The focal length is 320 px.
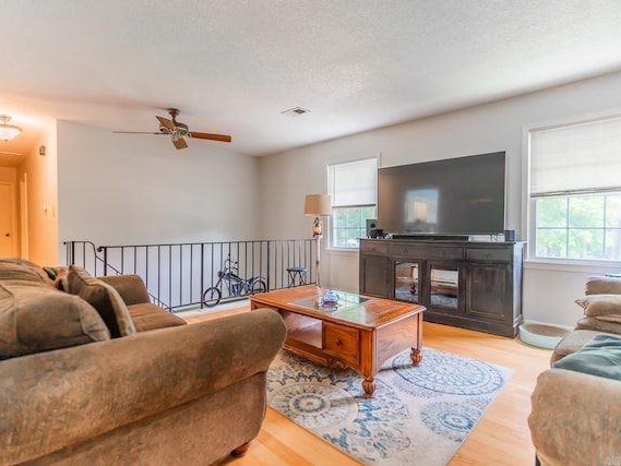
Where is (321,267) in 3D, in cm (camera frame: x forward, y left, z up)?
(557, -18, -61)

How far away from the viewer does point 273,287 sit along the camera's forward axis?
21.0 ft

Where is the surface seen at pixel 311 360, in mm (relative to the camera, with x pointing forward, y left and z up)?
(2594, -6, -1038)

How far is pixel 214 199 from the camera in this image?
578 cm

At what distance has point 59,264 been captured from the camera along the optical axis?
406 cm

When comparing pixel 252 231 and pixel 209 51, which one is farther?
pixel 252 231

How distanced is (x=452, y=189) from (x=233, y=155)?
3986 mm

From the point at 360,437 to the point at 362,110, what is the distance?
3455mm

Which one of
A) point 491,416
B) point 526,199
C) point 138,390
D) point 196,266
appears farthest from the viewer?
point 196,266

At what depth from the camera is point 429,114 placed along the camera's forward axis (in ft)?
13.3

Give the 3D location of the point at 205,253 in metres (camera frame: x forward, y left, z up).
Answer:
(5.66, 1.88, -0.37)

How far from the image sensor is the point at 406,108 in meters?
3.88

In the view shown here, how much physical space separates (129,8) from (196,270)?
4.17m

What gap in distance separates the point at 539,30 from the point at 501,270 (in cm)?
209

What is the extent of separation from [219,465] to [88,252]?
3908 millimetres

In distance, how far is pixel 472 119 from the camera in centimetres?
386

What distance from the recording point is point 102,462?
107 cm

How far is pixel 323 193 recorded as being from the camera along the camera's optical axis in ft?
17.9

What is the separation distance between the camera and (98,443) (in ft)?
3.48

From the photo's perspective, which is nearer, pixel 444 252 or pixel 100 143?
pixel 444 252

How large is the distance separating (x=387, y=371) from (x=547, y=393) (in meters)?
1.75

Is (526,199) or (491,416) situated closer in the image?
(491,416)

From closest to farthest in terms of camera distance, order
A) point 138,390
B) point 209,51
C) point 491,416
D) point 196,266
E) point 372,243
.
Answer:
point 138,390 → point 491,416 → point 209,51 → point 372,243 → point 196,266
